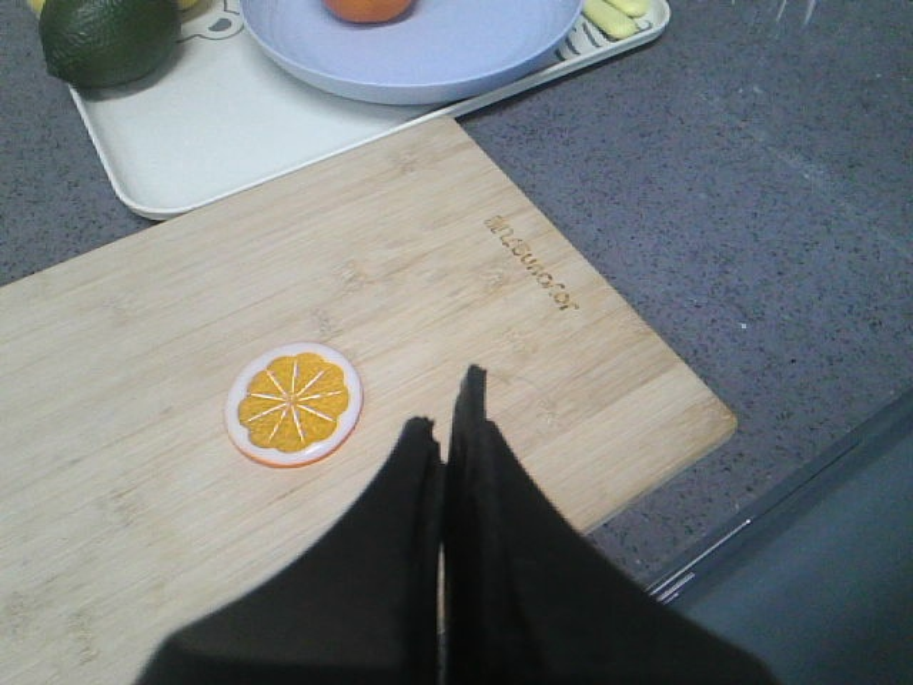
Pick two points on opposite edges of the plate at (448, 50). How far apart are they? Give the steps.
Actual span: about 17.8 cm
Opposite edges: (266, 52), (551, 52)
Apparent span = 551 - 266 = 285 px
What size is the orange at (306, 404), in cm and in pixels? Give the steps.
Actual span: about 5.7 cm
Opposite edges: (226, 404), (360, 404)
Apparent span = 360 - 226 = 134 px
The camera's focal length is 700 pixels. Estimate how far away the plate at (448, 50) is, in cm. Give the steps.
Distance = focal length * actual span / apparent span = 700 * 17.8 / 285 = 43.7 cm
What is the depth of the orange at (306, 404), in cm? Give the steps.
Distance = focal length * actual span / apparent span = 700 * 5.7 / 134 = 29.8 cm
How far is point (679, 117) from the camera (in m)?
0.436
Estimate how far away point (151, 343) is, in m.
0.320
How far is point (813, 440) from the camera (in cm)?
30.5
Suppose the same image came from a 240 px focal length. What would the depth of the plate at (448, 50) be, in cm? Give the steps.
Distance = focal length * actual span / apparent span = 240 * 17.8 / 285 = 15.0 cm
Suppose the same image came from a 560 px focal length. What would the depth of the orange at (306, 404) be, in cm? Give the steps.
Distance = focal length * actual span / apparent span = 560 * 5.7 / 134 = 23.8 cm
